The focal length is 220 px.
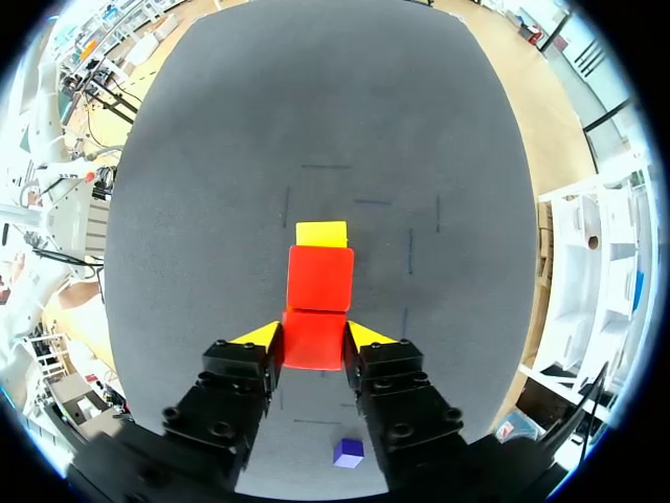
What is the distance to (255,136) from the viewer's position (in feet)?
0.759

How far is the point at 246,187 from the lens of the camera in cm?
22.8

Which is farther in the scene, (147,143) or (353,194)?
(147,143)

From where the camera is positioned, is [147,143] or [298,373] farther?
[147,143]

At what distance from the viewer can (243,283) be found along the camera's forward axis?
22.2 centimetres

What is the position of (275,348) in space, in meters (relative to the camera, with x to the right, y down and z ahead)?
(-0.020, 0.047, 0.090)

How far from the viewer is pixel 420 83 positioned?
22.2 centimetres

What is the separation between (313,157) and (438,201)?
144mm

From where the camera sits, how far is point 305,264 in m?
0.094

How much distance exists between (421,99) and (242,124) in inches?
9.16

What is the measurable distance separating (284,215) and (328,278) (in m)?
0.143

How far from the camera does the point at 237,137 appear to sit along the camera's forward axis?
23.3 cm

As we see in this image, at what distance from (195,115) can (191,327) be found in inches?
11.35

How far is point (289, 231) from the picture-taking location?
0.729 ft

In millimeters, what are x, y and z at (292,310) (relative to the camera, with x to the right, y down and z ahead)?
(-13, 30, 98)

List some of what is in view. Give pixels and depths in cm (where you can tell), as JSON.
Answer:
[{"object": "yellow cube", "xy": [321, 234], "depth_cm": 13.0}, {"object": "purple cube", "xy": [350, 453]}]

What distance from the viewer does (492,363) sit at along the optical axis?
0.195 meters

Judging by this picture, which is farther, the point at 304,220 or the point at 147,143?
the point at 147,143
